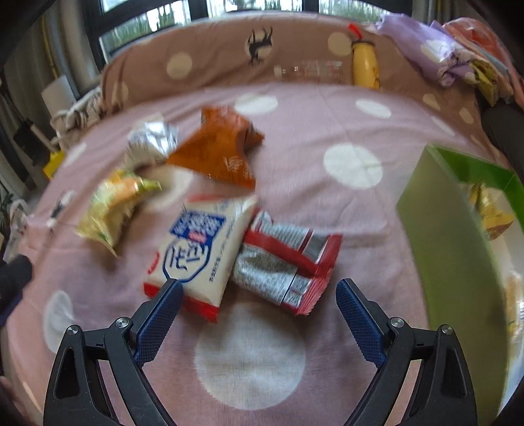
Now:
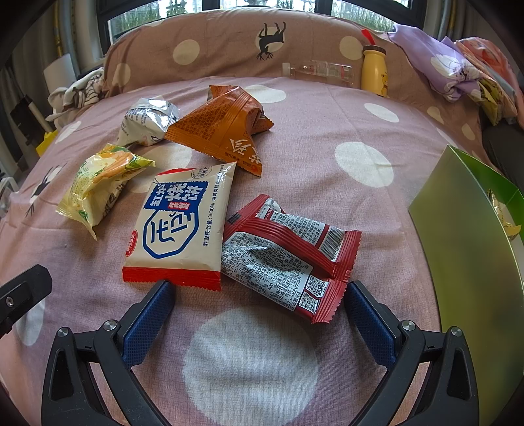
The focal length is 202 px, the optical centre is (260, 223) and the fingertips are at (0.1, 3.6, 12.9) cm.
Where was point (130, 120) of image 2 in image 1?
[133, 146]
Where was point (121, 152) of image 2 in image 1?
[129, 177]
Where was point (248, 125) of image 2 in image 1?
[238, 145]
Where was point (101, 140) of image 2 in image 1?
[108, 163]
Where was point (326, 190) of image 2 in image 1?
[313, 197]
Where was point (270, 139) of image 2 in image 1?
[262, 151]
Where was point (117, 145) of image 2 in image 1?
[124, 168]
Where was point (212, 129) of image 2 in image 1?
[207, 152]
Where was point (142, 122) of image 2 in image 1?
[145, 149]
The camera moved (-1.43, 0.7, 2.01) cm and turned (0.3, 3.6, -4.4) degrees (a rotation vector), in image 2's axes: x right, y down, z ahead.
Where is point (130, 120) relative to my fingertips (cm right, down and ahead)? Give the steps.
Same point in image 1: (133, 146)
Lens distortion: too large to triangulate
Estimated depth ≈ 14.9 cm
Right of the camera ≈ -12.8 cm
Down from the camera ≈ -10.2 cm
Offset = (right, down, depth) - fingertips = (-12.8, -10.2, 14.9) - (0.1, 3.6, 12.9) = (-12.9, -13.8, 2.0) cm
Between the fingers? no
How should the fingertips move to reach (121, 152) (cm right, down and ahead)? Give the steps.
Same point in image 1: (129, 177)
Lens distortion: too large to triangulate
Estimated depth ≈ 13.5 cm
Right of the camera ≈ -11.9 cm
Down from the camera ≈ -6.1 cm
Offset = (right, down, depth) - fingertips = (-11.9, -6.1, 13.5) - (0.1, 3.6, 12.9) = (-12.0, -9.7, 0.6) cm
Between the fingers? no
